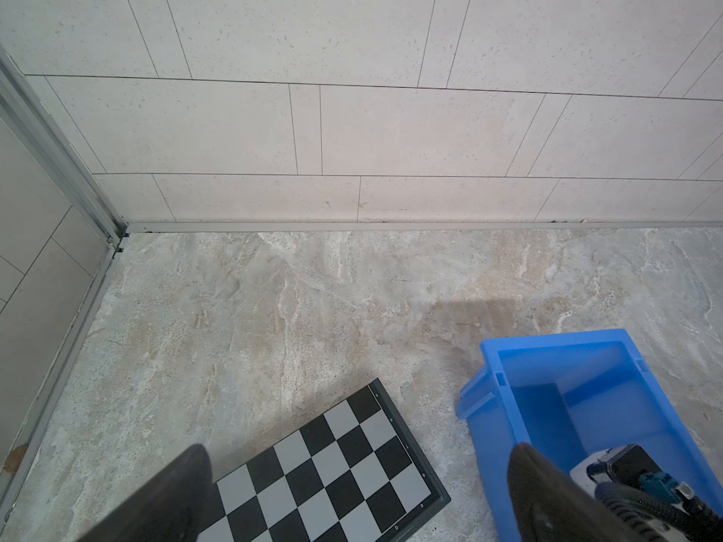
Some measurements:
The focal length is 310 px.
<question>From the wrist camera view, is the black-and-white chessboard near (347, 482) on the gripper's left side?</question>
<answer>Yes.</answer>
<question>Gripper needs to go left or right to reach the blue bin near (569, 394)?</question>
<answer>right</answer>
<question>Report the distance the black-and-white chessboard near (347, 482) lies ahead of the fingertips along the gripper's heading. I need it in cm. Round it.</question>
<answer>11</answer>
